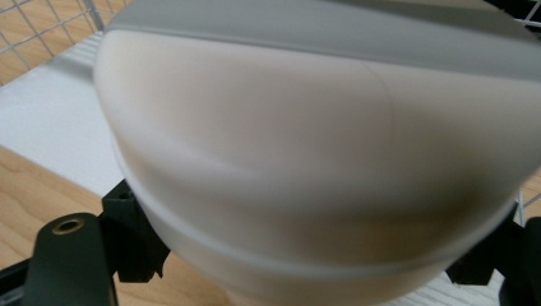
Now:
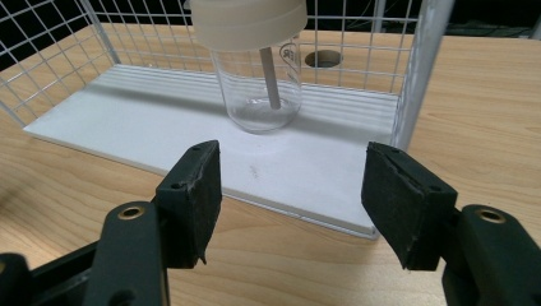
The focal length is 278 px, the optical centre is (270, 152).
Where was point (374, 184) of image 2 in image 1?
on the gripper
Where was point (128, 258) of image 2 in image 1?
on the gripper
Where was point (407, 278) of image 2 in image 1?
out of view
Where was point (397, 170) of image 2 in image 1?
on the gripper
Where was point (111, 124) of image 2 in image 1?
[85, 128]
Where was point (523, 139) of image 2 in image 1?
out of view
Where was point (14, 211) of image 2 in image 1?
out of view
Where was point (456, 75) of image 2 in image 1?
out of view
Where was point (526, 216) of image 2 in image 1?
out of view
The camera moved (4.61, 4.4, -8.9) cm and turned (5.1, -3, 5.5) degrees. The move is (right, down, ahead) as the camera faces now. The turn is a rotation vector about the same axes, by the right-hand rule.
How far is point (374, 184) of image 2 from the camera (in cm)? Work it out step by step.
Same point in image 1: it moves with the camera, so can't triangulate
Depth: about 9.7 cm
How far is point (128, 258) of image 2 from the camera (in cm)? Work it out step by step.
Same point in image 1: it moves with the camera, so can't triangulate
Depth: about 5.4 cm
